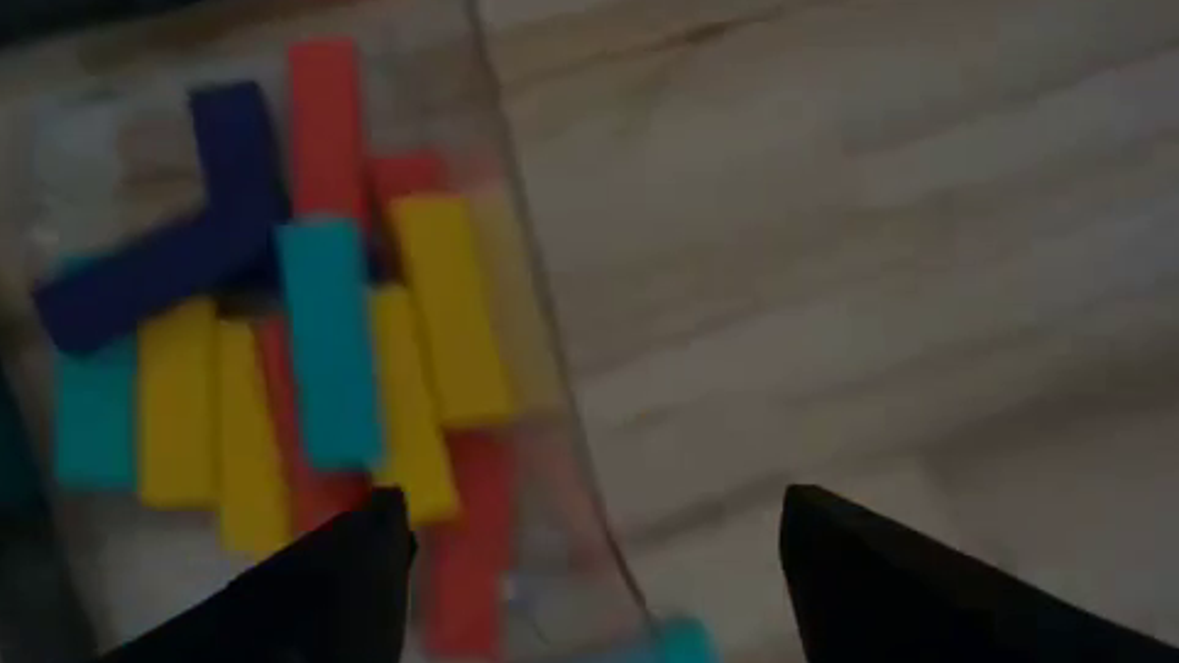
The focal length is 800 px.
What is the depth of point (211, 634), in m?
0.065
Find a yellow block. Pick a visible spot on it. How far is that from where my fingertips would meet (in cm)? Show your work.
Where the fingertips would meet: at (607, 529), depth ≈ 11.0 cm
Yellow block: at (434, 505), depth ≈ 25.1 cm
Ahead = object depth - fingertip depth = 25.1 - 11.0 = 14.1 cm
Right of the fingertips ≈ -4.2 cm
Down from the fingertips ≈ 1.7 cm
Total distance = √(ahead² + right² + down²) = √(14.1² + (-4.2)² + 1.7²) = 14.8 cm
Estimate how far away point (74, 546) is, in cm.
26.6
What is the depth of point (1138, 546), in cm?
32.3
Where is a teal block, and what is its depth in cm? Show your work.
Pixel: (319, 245)
Edge pixels: (317, 218), (345, 469)
Apparent span = √((345 - 317)² + (469 - 218)²) = 253 px
Actual span ≈ 7.8 cm
Depth = focal length × actual span / apparent span = 800 × 7.8 / 253 = 24.7 cm
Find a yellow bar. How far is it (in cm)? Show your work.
Pixel: (177, 480)
Edge pixels: (177, 307), (177, 507)
Apparent span = 507 - 307 = 200 px
Actual span ≈ 6.5 cm
Depth = focal length × actual span / apparent span = 800 × 6.5 / 200 = 26.0 cm
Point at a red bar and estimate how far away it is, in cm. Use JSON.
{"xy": [324, 492], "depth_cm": 25.3}
